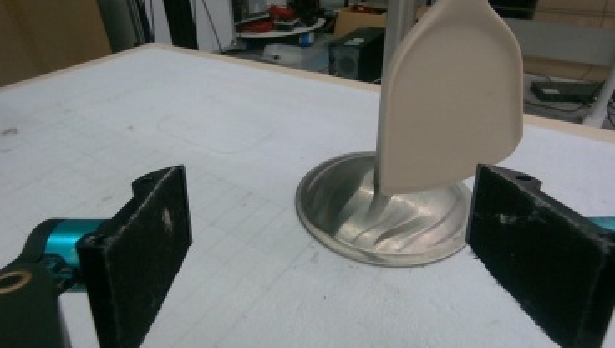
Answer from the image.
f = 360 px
Which has the larger depth value, the spot at pixel (57, 169) or the spatula @ (448, 107)? Reply in plain English. -> The spot at pixel (57, 169), I'd say.
Given the spot at pixel (52, 318) and the spot at pixel (336, 323), return the one closer to the camera. Reply in plain English. -> Closer: the spot at pixel (52, 318)
Guess how far the spot at pixel (505, 104) is from the lens. Reply in plain English. -> I'd estimate 0.230 m.
how far between the spot at pixel (505, 104) and the spatula @ (448, 107)
Reply in plain English. -> Somewhere around 0.039 m.
From this vantage point, how far off is the spot at pixel (64, 265)? Reply in plain English. -> Roughly 0.066 m from the viewpoint.
If I'm looking through this camera, how far away is the spot at pixel (584, 34)? Reply in plain English. -> 1.542 m from the camera.
Tell me the distance from the camera to the spot at pixel (557, 174). Reply in plain English. -> That's 0.332 m.
